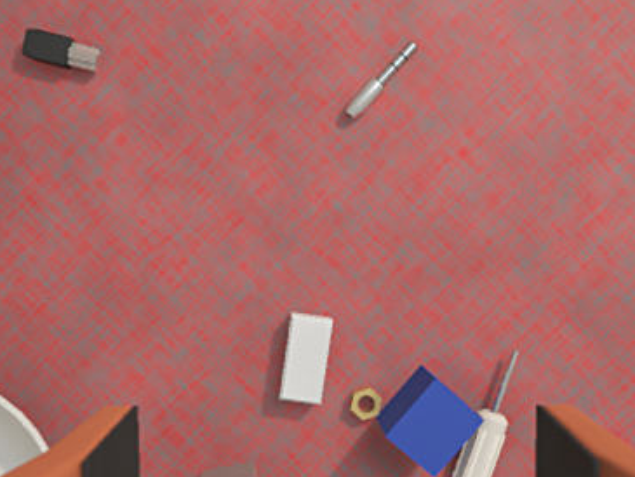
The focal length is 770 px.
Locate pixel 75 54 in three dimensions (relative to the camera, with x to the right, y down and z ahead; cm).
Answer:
(-12.9, -9.8, 41.7)

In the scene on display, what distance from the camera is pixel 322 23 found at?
1.424 feet

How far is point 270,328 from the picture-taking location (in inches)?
17.17

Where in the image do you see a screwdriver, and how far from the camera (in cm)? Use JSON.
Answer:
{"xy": [482, 448], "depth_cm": 42.4}

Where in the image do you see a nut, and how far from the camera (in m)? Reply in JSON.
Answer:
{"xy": [366, 411], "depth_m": 0.434}

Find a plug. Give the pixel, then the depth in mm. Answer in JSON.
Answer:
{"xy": [378, 84], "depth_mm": 425}

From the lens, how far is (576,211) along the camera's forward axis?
0.44 metres

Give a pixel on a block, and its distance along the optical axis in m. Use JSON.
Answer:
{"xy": [305, 357], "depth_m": 0.420}

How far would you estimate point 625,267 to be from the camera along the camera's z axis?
44.5 centimetres

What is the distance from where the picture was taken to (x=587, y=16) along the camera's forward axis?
1.446 feet

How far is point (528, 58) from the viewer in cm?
44.0

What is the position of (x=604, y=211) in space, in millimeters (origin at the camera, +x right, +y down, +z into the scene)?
(164, -15, 443)

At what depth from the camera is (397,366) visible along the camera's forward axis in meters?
0.44

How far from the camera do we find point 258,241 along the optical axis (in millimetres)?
435
